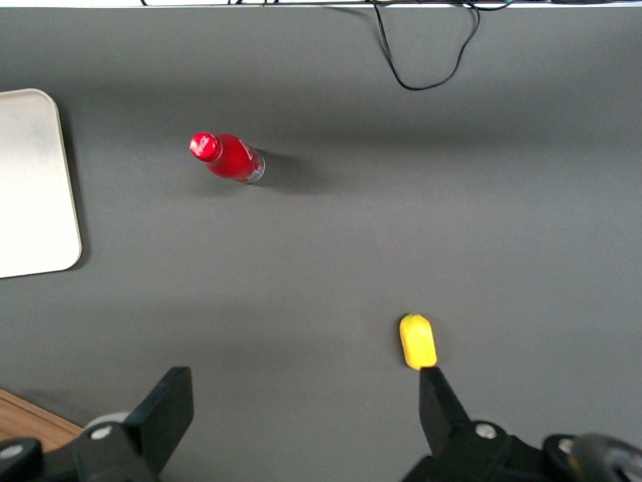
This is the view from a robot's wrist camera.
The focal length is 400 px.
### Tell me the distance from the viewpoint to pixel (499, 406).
about 63.3 cm

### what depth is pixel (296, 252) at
about 60.9 cm

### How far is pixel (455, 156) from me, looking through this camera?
about 59.3 cm

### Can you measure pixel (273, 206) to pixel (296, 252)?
about 7.8 cm

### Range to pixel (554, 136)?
about 59.1 cm

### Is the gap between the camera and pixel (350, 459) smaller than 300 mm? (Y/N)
N

